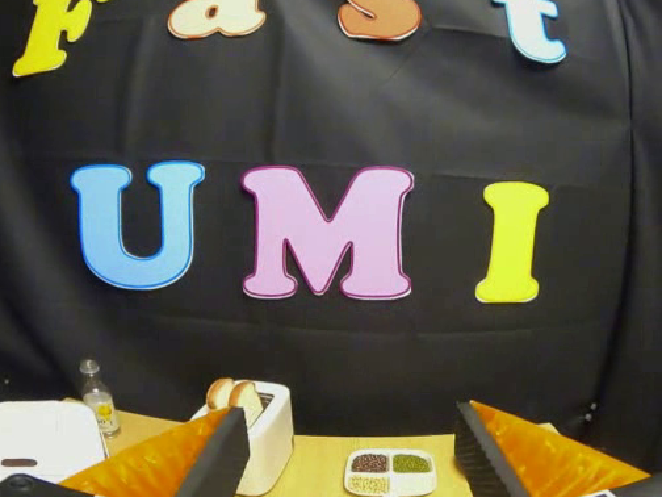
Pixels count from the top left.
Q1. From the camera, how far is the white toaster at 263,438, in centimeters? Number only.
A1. 59.0

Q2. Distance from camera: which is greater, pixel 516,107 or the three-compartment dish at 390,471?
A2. pixel 516,107

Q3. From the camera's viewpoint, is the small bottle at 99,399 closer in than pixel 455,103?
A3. Yes

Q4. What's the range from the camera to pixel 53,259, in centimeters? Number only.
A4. 82.3

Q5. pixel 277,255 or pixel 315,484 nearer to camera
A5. pixel 315,484

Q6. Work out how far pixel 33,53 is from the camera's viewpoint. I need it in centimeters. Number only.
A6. 75.6

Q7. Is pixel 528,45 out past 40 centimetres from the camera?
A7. Yes

